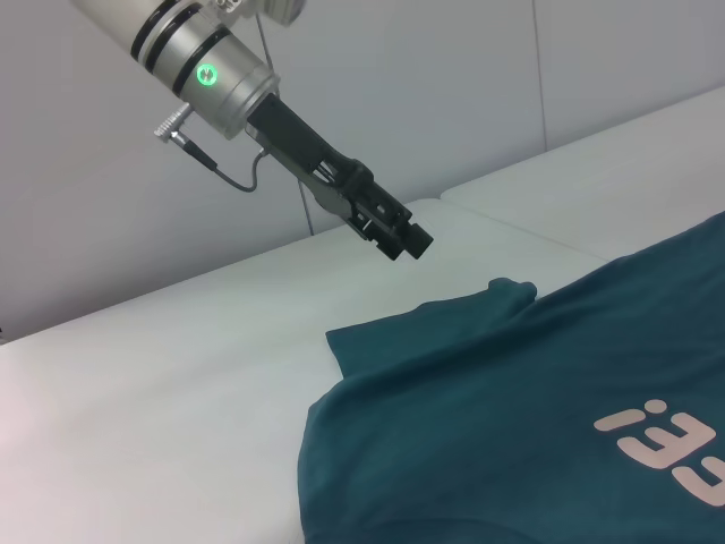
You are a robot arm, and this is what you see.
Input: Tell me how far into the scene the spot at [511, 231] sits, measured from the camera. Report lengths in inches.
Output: 28.8
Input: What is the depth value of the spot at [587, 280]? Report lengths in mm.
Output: 580
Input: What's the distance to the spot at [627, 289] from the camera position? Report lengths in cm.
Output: 56.4
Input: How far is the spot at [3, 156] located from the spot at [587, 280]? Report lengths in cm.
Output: 58.3
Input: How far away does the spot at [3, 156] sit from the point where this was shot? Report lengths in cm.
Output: 70.6
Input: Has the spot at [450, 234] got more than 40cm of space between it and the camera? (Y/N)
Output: Y
